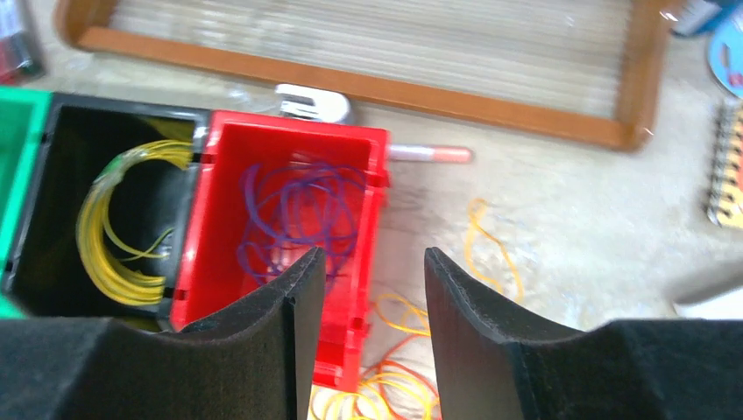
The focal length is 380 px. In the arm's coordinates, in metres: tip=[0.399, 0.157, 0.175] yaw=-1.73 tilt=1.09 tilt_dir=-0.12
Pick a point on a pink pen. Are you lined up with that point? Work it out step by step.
Pink pen: pixel (403, 152)
Where the gripper would land if lowered vertically: (392, 273)
Gap right in the picture ≈ 0.011 m
Gap up in the picture ≈ 0.098 m
Picture right, in the arm's axes = (cos(yaw), sin(yaw)) = (cos(-1.73), sin(-1.73)) = (-0.159, -0.987)
Picture up, in the arm's axes = (-sin(yaw), cos(yaw)) = (0.987, -0.159)
Move = gap right × picture right + gap up × picture up = 0.011 × (-0.159, -0.987) + 0.098 × (0.987, -0.159) = (0.095, -0.026) m
Target = tip + move = (0.399, 0.157) + (0.095, -0.026) = (0.494, 0.131) m
Length of the move = √(0.095² + (-0.026)²) = 0.098 m
Lined up (within 0.02 m)? 0.098 ≥ 0.02, so no
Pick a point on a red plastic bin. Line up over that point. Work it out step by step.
Red plastic bin: pixel (274, 142)
Where the gripper would land if lowered vertically: (392, 273)
Gap right in the picture ≈ -0.080 m
Gap up in the picture ≈ 0.090 m
Picture right, in the arm's axes = (cos(yaw), sin(yaw)) = (cos(-1.73), sin(-1.73)) = (-0.159, -0.987)
Picture up, in the arm's axes = (-sin(yaw), cos(yaw)) = (0.987, -0.159)
Move = gap right × picture right + gap up × picture up = -0.080 × (-0.159, -0.987) + 0.090 × (0.987, -0.159) = (0.102, 0.065) m
Target = tip + move = (0.399, 0.157) + (0.102, 0.065) = (0.501, 0.222) m
Length of the move = √(0.102² + 0.065²) = 0.121 m
Already lined up (within 0.02 m)? 0.121 ≥ 0.02, so no
